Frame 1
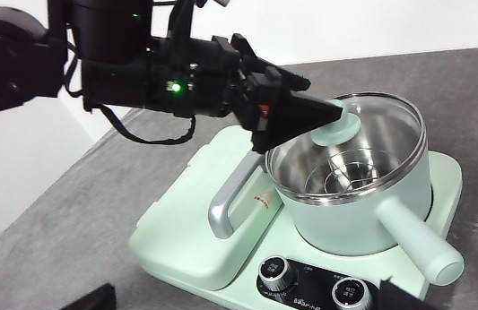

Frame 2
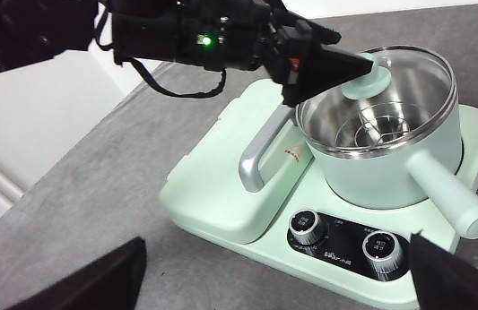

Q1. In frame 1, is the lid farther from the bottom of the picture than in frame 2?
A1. No

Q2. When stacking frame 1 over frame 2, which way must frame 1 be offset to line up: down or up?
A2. Up

